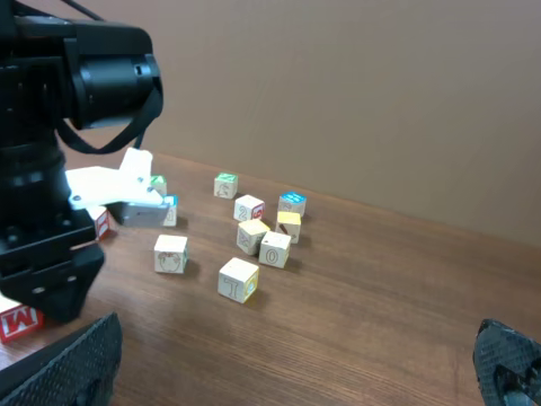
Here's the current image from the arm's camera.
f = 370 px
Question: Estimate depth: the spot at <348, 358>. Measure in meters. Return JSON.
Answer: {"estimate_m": 0.319}

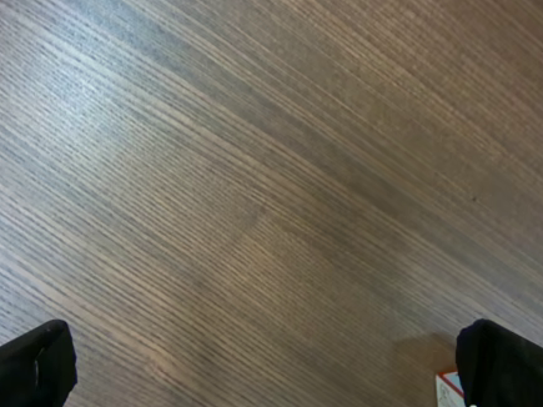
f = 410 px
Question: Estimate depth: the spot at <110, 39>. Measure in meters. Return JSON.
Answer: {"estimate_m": 0.189}

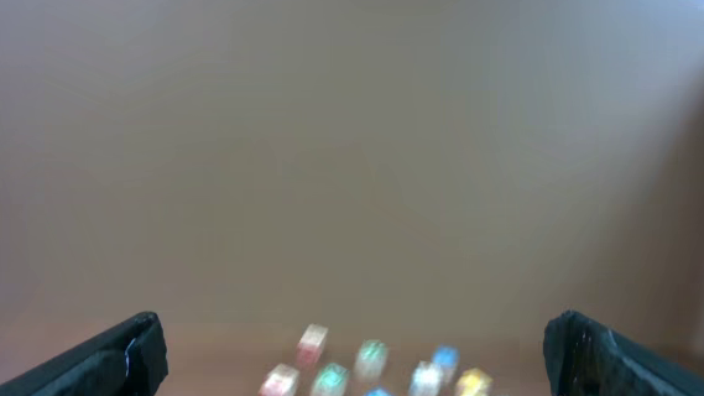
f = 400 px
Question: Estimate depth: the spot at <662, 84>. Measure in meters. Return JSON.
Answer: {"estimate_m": 0.730}

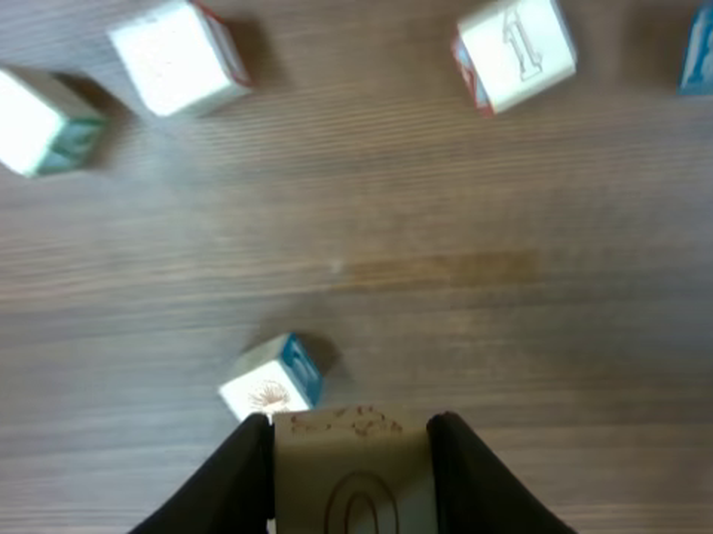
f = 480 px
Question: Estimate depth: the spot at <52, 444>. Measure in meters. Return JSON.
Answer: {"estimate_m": 0.262}

